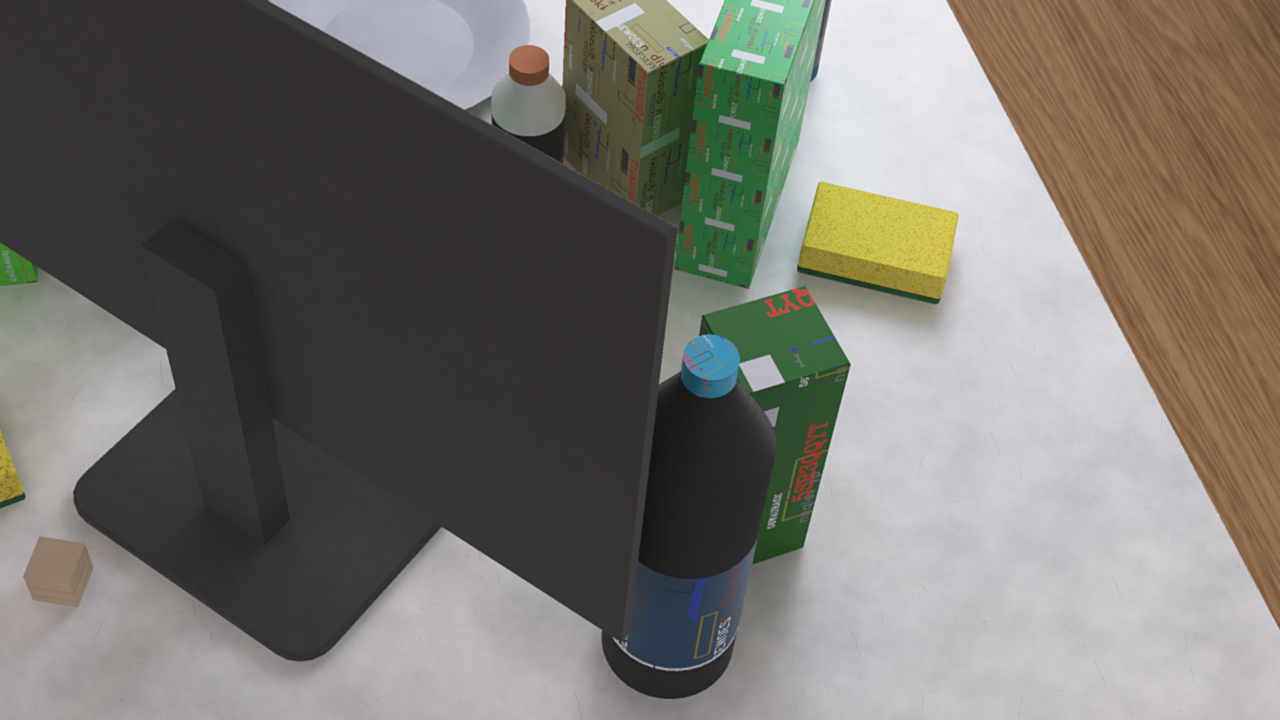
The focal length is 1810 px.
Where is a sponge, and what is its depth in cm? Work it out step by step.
Location: (878, 242)
Edges: (807, 226), (950, 259)
Size in pixels = sqrt((950 - 807)^2 + (259 - 226)^2) = 147 px
True size: about 11.1 cm
Depth = focal length * true size / size in pixels = 1810 * 11.1 / 147 = 136.7 cm
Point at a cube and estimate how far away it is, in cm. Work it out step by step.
Location: (58, 571)
Edges: (27, 566), (89, 576)
Size in pixels = sqrt((89 - 27)^2 + (576 - 566)^2) = 63 px
True size: about 3.9 cm
Depth = focal length * true size / size in pixels = 1810 * 3.9 / 63 = 112.0 cm
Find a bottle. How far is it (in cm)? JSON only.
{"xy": [696, 526], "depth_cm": 100.6}
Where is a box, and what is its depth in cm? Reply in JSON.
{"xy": [744, 133], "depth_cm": 125.8}
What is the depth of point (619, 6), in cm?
132.1
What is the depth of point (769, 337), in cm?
108.8
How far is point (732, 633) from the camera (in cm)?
114.7
